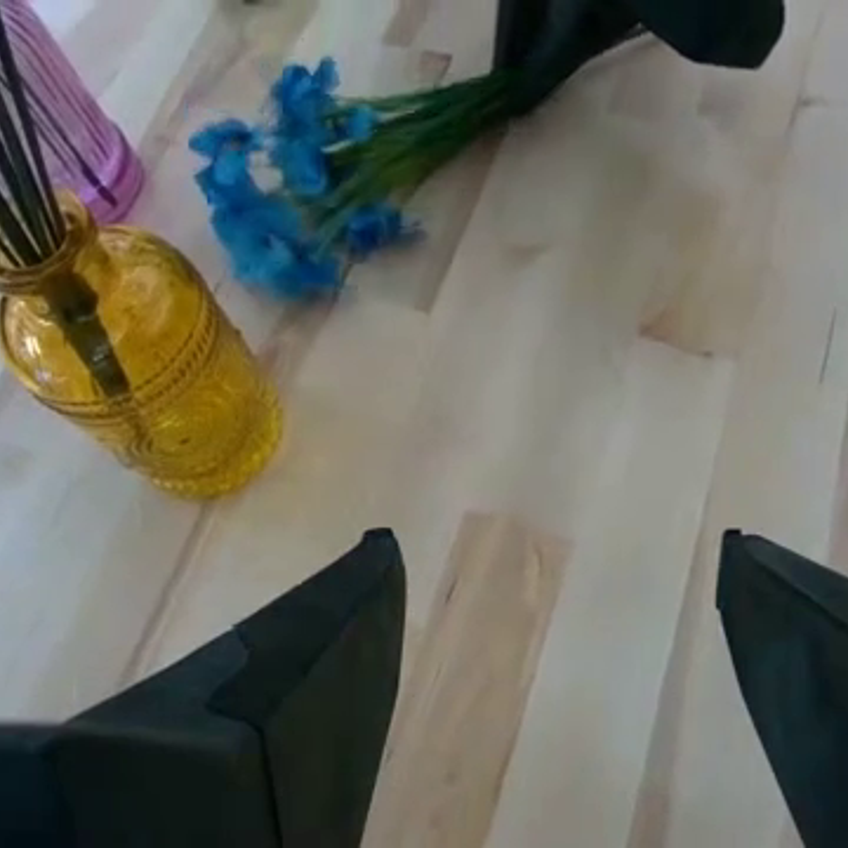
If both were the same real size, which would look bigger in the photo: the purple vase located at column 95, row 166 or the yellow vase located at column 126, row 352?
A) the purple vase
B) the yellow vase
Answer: B)
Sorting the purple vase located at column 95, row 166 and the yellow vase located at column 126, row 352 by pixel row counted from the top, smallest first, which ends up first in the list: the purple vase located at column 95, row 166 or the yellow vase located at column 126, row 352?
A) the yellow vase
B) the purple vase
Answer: B)
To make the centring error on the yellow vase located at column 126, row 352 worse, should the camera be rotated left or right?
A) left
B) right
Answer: B)
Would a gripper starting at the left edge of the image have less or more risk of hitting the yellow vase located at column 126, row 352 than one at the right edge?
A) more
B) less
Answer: A)
